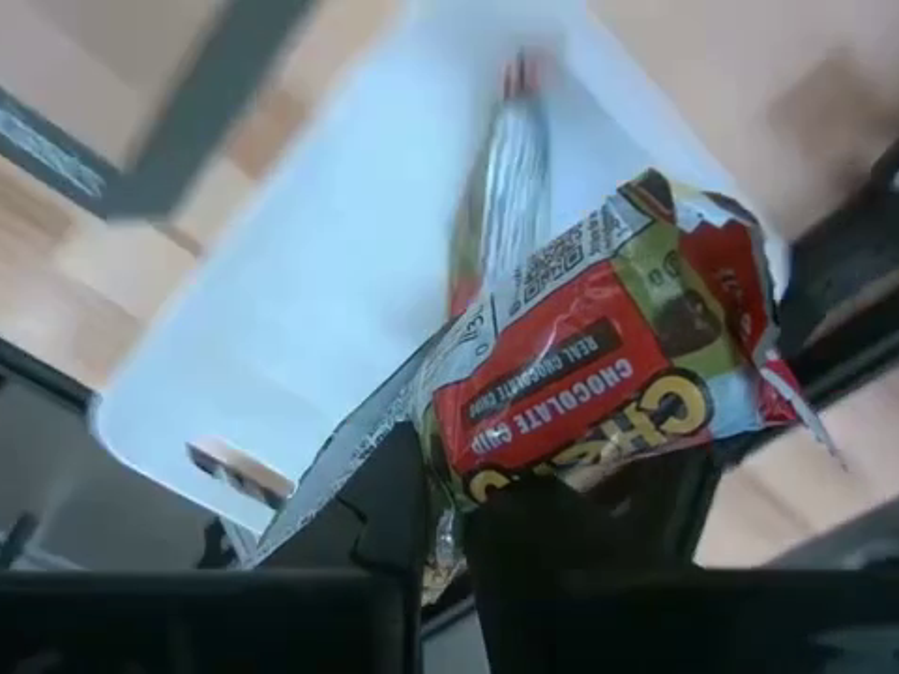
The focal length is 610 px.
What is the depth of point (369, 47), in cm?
21.2
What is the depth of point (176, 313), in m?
0.247
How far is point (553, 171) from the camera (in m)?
0.230
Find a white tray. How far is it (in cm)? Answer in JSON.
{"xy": [308, 309], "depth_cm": 26.7}
